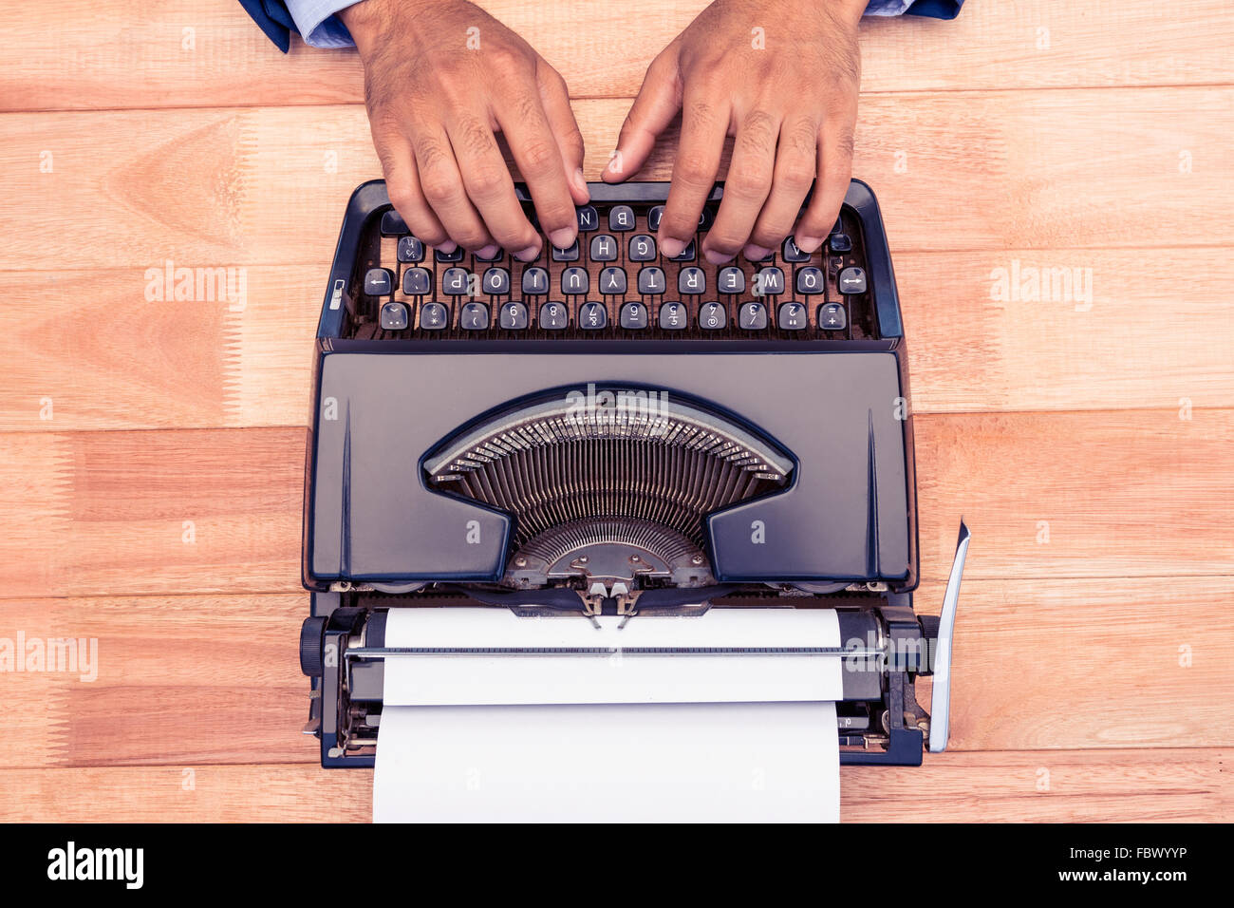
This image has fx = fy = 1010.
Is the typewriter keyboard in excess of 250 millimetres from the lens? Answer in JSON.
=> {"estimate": true}
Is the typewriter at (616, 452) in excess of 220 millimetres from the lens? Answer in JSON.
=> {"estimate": true}
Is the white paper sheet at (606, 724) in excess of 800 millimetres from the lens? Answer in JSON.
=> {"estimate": false}
